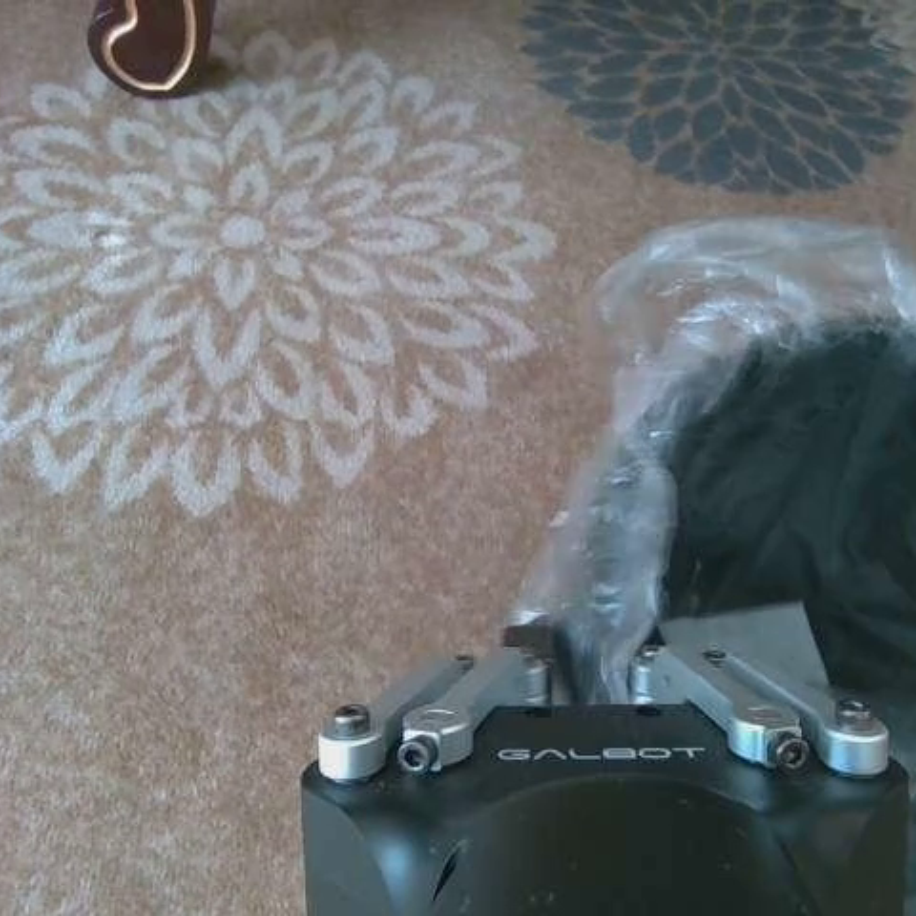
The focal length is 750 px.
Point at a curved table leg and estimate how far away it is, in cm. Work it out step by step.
Location: (145, 42)
Edge pixels: (90, 48), (207, 48)
Size in pixels = 207 − 90 = 117 px
Physical size ≈ 8.4 cm
Distance = focal length × physical size / size in pixels = 750 × 8.4 / 117 = 53.8 cm
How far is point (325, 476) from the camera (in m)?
0.468
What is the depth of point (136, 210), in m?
0.542
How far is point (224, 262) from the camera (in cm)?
53.1
